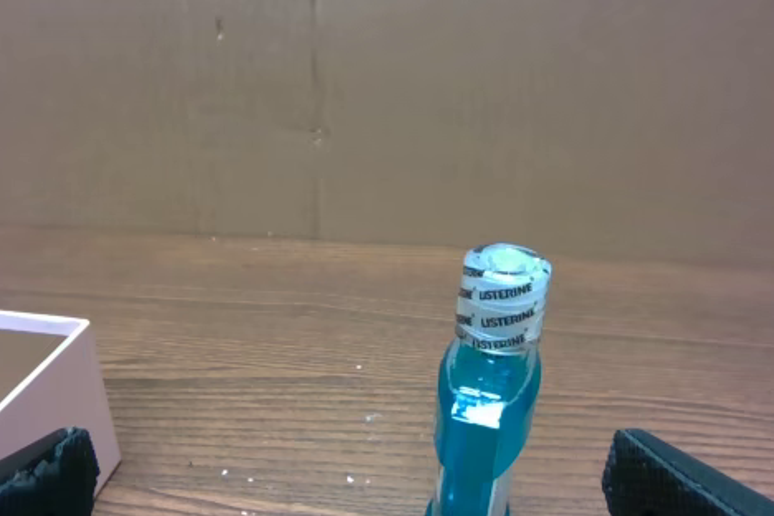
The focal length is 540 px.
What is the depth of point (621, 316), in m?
0.49
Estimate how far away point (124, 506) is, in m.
0.30
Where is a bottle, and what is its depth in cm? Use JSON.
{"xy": [492, 364], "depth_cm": 19.4}
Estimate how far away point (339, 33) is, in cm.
53.8
